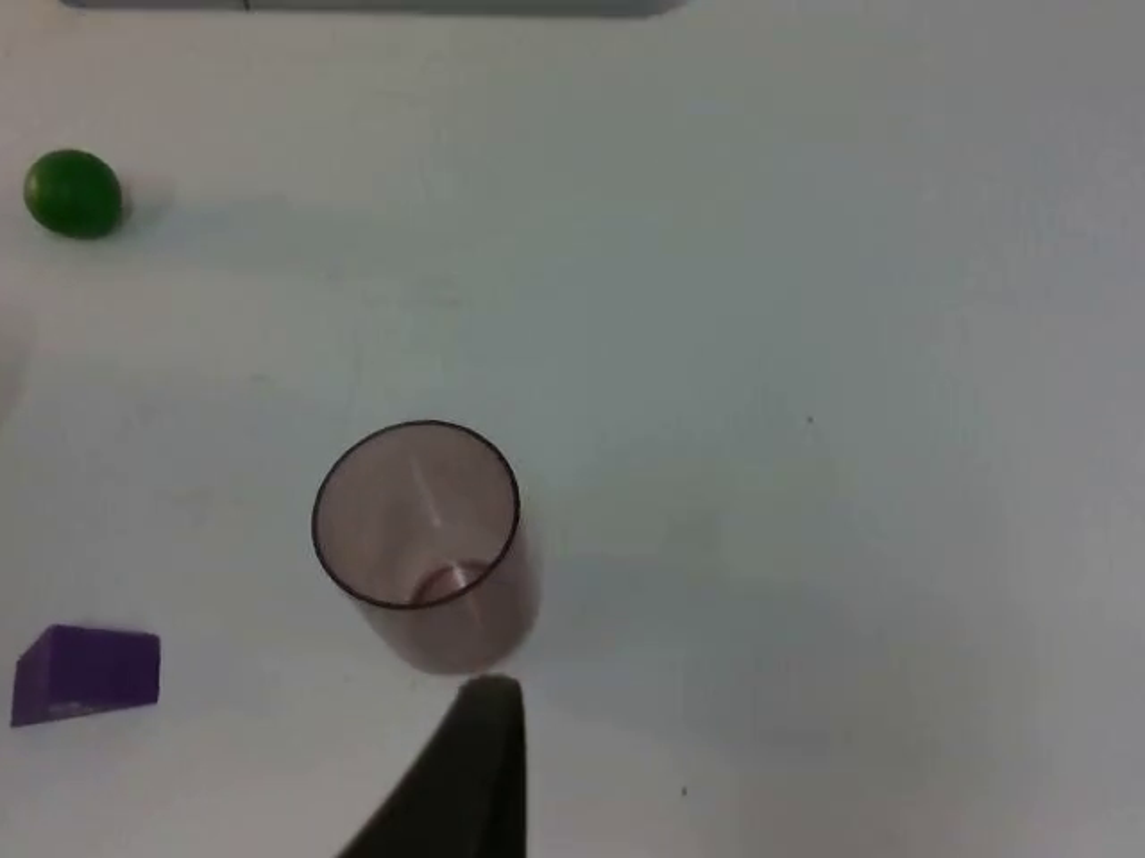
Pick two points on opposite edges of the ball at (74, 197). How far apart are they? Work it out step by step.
Physical span ≈ 4.3 cm
Opposite edges: (74, 149), (74, 238)
Span in the image = 238 - 149 = 89 px
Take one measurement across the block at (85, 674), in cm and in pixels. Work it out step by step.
Physical span ≈ 3.3 cm
Opposite edges: (85, 628), (85, 715)
Span in the image = 715 - 628 = 87 px
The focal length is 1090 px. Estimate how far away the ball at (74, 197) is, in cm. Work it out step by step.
Distance from the camera = focal length · physical span / span in the image = 1090 · 4.3 / 89 = 52.7 cm
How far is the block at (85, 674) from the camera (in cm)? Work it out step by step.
Distance from the camera = focal length · physical span / span in the image = 1090 · 3.3 / 87 = 41.3 cm
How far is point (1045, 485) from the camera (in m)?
0.45
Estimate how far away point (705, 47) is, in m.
0.60
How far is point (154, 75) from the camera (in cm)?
62.3
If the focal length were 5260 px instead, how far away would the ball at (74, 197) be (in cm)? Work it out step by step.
Distance from the camera = focal length · physical span / span in the image = 5260 · 4.3 / 89 = 254.1 cm
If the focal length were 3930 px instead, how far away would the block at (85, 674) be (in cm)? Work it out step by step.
Distance from the camera = focal length · physical span / span in the image = 3930 · 3.3 / 87 = 149.1 cm
